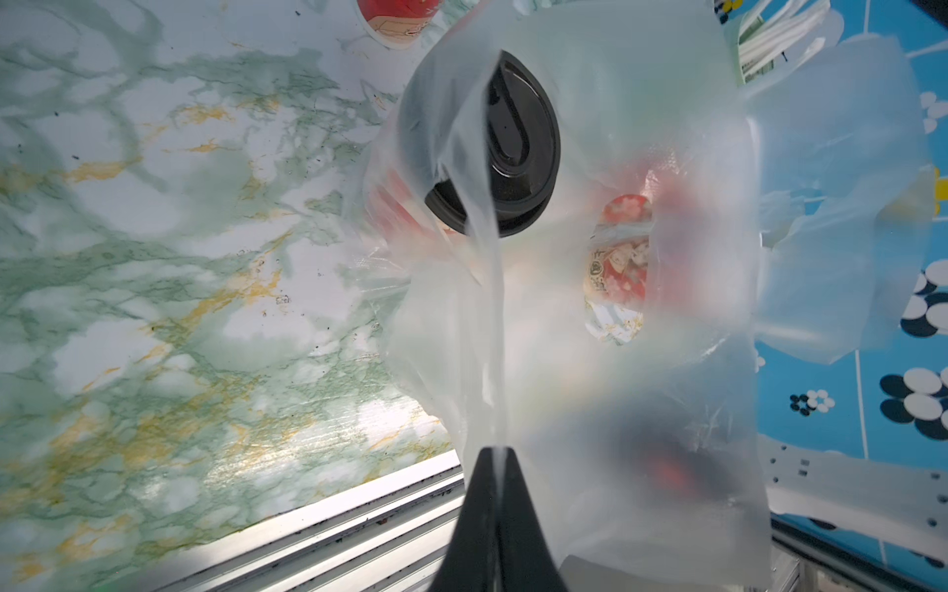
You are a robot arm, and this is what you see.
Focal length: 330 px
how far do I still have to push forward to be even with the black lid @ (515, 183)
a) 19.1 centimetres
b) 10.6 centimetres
b) 10.6 centimetres

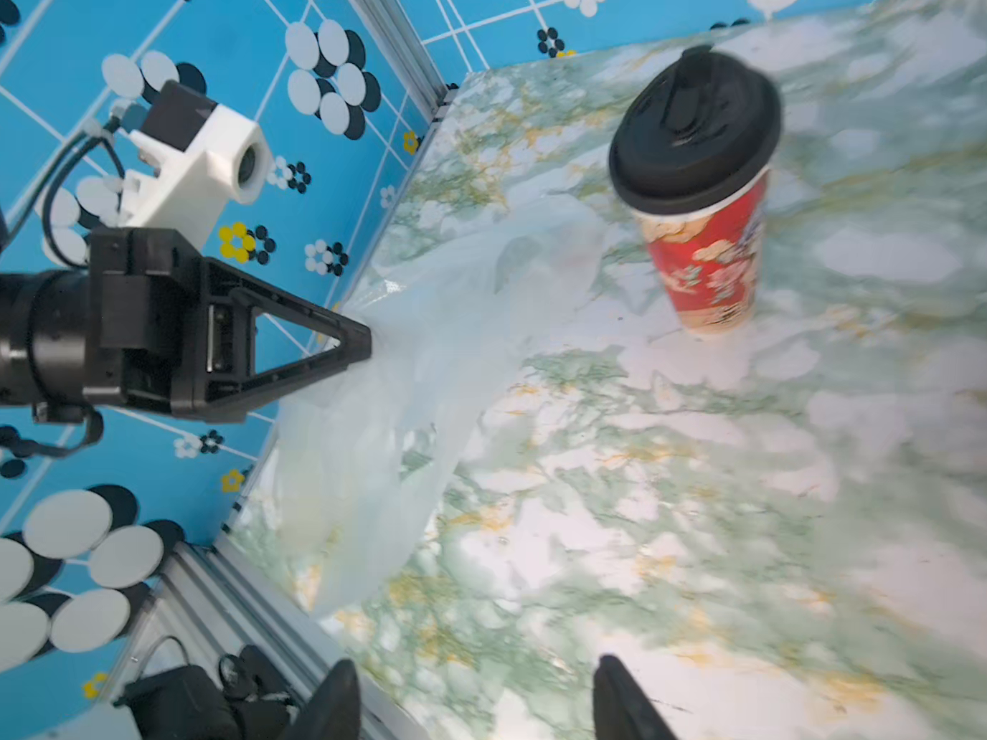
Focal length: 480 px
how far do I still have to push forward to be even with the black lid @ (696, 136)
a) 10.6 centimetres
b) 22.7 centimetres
b) 22.7 centimetres

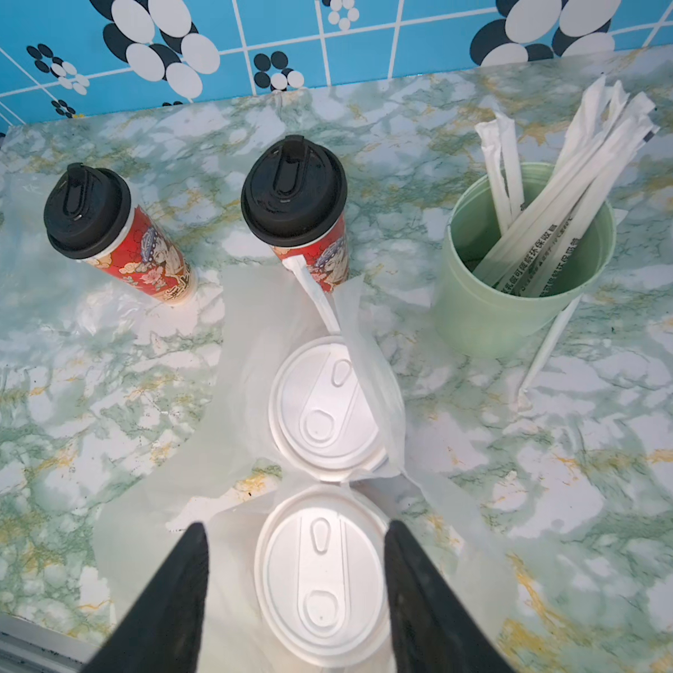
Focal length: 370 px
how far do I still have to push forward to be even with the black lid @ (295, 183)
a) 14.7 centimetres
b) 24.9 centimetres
b) 24.9 centimetres

